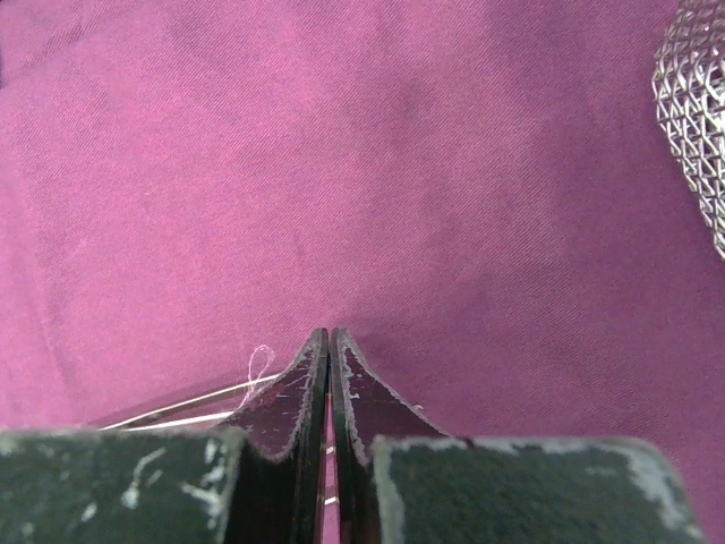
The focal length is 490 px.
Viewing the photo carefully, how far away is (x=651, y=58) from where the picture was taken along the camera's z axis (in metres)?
0.132

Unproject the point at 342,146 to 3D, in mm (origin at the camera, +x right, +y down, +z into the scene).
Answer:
(-6, -38, 148)

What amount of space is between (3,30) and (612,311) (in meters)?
0.215

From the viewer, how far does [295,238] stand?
15.5 cm

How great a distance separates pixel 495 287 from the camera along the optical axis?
147mm

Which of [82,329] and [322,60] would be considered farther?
[82,329]

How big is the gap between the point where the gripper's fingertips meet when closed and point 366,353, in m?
0.015

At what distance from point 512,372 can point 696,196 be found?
0.227ft

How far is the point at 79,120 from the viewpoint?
0.526ft

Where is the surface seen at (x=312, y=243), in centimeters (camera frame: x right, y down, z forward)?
(-1.6, -0.9, 15.4)

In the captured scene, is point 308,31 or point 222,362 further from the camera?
point 222,362

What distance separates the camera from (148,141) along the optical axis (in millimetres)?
158

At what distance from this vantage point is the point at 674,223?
5.36 inches

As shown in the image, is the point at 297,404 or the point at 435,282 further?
the point at 435,282

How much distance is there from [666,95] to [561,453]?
11.6cm

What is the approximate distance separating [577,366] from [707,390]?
0.035 meters

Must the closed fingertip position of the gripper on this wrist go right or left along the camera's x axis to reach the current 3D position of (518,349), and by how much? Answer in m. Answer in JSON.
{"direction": "right", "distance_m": 0.056}

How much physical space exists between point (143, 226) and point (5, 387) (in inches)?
3.59

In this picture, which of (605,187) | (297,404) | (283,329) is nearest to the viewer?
(297,404)

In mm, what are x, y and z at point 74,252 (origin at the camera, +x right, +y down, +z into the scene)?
(-103, -7, 169)

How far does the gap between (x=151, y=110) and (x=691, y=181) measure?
6.20 inches

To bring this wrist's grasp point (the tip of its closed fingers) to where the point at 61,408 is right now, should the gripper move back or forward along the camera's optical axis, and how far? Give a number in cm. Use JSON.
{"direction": "forward", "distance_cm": 3.3}

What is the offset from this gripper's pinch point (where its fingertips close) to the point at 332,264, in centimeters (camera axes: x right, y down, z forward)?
(0.0, -2.4, 0.6)

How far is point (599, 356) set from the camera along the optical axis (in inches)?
5.69

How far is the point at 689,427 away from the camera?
143mm

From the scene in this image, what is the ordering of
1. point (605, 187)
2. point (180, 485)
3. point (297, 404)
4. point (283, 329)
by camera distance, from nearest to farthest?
point (180, 485)
point (297, 404)
point (605, 187)
point (283, 329)

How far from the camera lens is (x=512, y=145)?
0.139 meters
